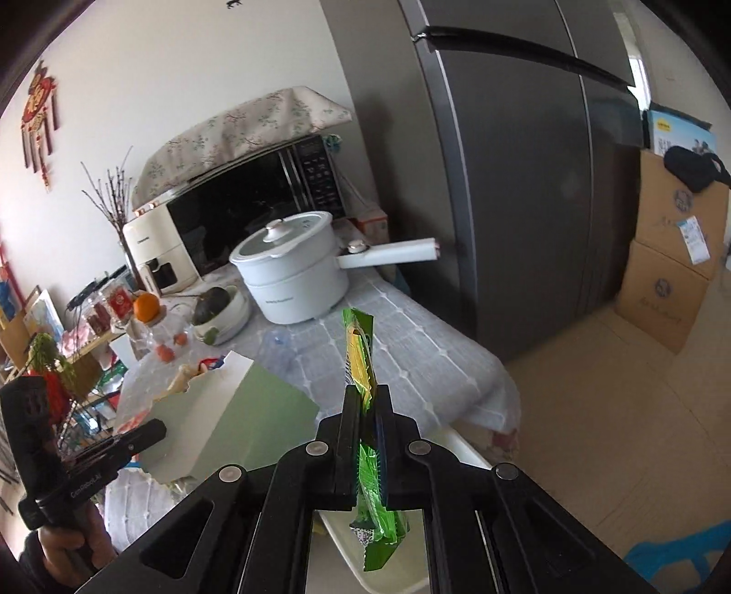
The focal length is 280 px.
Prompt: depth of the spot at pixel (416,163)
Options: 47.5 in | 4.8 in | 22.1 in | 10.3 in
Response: 22.1 in

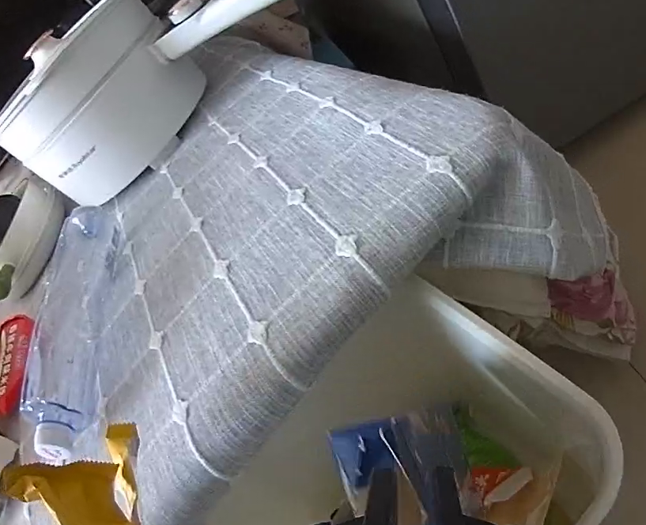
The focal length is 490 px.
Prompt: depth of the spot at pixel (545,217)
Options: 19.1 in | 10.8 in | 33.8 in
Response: 10.8 in

